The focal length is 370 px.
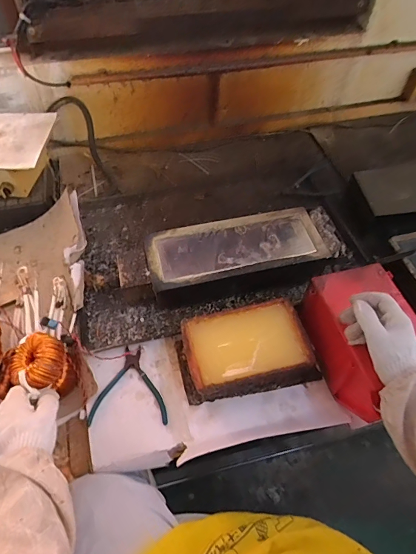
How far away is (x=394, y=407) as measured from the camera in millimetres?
465

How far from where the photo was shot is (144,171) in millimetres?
985

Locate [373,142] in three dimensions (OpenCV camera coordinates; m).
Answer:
(0.472, -0.384, 1.049)

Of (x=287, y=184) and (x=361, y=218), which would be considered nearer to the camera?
(x=361, y=218)

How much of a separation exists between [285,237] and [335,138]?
1.877 feet

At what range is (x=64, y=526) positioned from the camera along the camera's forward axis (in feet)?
1.298

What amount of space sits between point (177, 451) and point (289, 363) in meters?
0.221

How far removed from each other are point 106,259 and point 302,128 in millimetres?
742

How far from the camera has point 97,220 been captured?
2.803 ft

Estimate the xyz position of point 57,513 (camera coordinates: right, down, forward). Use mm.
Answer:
(-161, 253, 393)

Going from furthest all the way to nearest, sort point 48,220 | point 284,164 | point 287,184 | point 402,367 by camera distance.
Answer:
point 284,164, point 287,184, point 48,220, point 402,367

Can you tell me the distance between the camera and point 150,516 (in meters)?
0.517

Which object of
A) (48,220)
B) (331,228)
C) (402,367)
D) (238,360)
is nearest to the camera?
(402,367)

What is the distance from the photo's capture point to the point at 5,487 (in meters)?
0.398

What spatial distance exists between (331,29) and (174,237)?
755 mm

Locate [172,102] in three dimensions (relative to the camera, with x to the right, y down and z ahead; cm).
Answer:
(-9.6, -47.1, 99.5)

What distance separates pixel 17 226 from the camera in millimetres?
854

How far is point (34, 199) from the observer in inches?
32.85

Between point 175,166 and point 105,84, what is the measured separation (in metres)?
0.259

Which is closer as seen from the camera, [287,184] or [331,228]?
[331,228]

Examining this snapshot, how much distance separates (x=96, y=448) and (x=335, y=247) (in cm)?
54.3

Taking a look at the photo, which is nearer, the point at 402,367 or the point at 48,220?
the point at 402,367

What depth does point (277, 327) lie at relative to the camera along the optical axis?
630 mm
